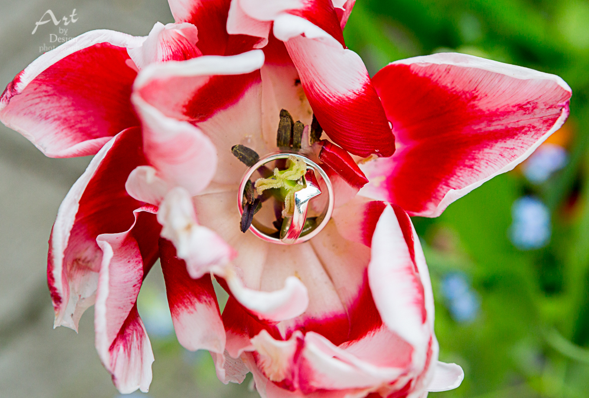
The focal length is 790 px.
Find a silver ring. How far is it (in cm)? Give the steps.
Location: (301, 199)
Endpoints: (264, 158), (314, 235)
Span in the image = sqrt((314 - 264)^2 + (235 - 158)^2) = 92 px
True span: about 1.9 cm
Distance from the camera = focal length * true span / span in the image = 790 * 1.9 / 92 = 16.3 cm
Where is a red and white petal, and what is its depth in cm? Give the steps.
Location: (459, 126)
Endpoints: (366, 173), (560, 78)
Span in the image = sqrt((560 - 366)^2 + (173 - 78)^2) = 216 px
True span: about 4.2 cm
Distance from the camera = focal length * true span / span in the image = 790 * 4.2 / 216 = 15.4 cm
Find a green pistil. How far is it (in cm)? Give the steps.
Location: (285, 183)
Endpoints: (282, 215), (301, 159)
Span in the image = sqrt((301 - 282)^2 + (215 - 159)^2) = 59 px
True span: about 1.2 cm
Distance from the camera = focal length * true span / span in the image = 790 * 1.2 / 59 = 16.1 cm
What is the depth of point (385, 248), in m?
0.139
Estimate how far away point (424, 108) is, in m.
0.157
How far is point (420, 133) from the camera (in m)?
0.160
